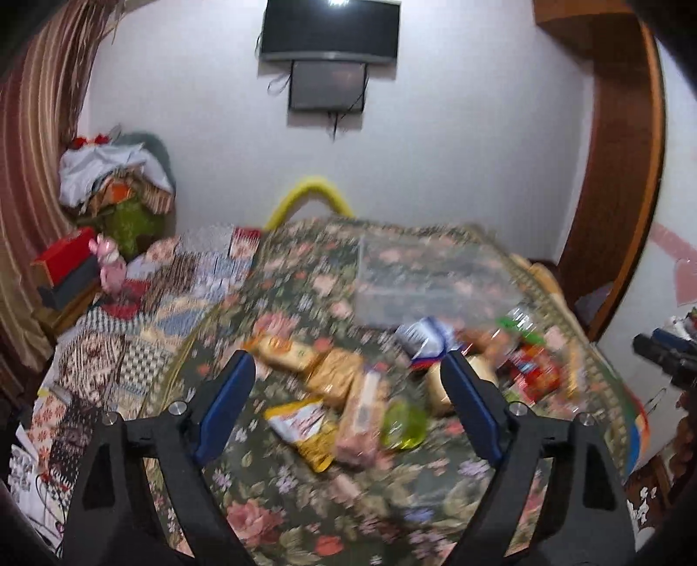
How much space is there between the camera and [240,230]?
3.046 ft

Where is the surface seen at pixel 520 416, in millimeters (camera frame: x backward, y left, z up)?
(-66, -56, -44)

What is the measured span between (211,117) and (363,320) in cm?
149.8

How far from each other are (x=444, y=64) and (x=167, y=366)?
1.827 metres

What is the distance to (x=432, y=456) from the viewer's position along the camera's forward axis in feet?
0.701

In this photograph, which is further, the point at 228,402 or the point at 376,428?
the point at 376,428

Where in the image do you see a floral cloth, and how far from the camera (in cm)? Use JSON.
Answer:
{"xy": [279, 492], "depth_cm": 19.4}

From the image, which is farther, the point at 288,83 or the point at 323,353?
the point at 288,83

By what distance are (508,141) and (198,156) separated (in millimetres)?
1985

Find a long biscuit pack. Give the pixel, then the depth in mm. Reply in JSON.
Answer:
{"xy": [361, 409], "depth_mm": 246}

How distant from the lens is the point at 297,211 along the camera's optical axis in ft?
5.065

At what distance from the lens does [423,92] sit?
4.007 ft

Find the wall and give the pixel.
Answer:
(432,43)

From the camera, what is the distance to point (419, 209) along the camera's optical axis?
64.13 inches

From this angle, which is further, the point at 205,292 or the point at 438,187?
the point at 438,187

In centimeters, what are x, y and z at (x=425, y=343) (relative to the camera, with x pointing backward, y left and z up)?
(-30.0, -9.0, -7.3)

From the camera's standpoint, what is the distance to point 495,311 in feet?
1.169

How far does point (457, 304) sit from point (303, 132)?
134.4cm

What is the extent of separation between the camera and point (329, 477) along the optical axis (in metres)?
0.205

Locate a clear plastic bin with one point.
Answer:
(431, 278)

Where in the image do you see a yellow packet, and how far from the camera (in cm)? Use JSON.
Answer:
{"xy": [304, 428], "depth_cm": 23.4}

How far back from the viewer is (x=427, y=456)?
215 millimetres
